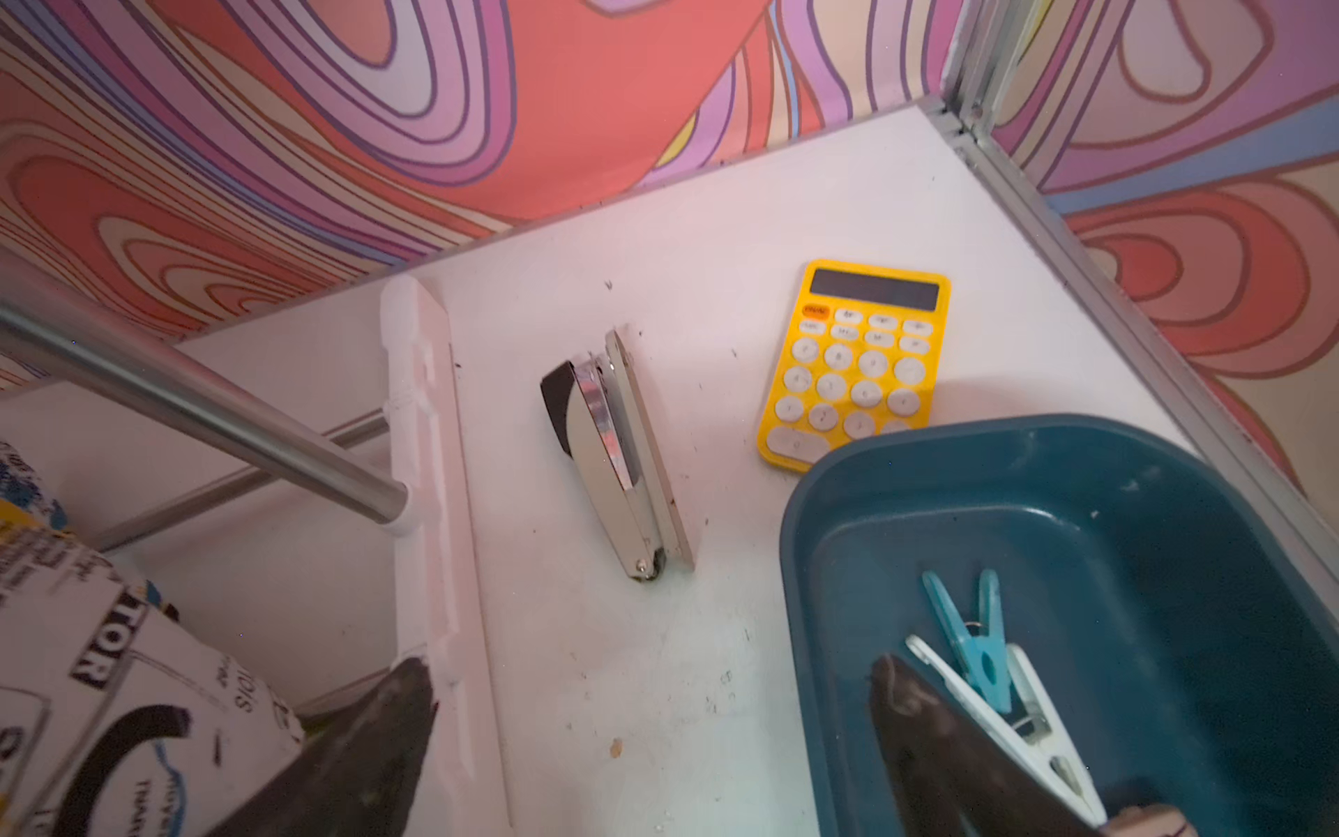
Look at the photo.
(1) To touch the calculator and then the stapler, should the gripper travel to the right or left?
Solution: left
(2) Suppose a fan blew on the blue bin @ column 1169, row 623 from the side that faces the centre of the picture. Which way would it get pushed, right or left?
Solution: right
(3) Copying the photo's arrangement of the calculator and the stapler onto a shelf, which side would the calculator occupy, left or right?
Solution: right
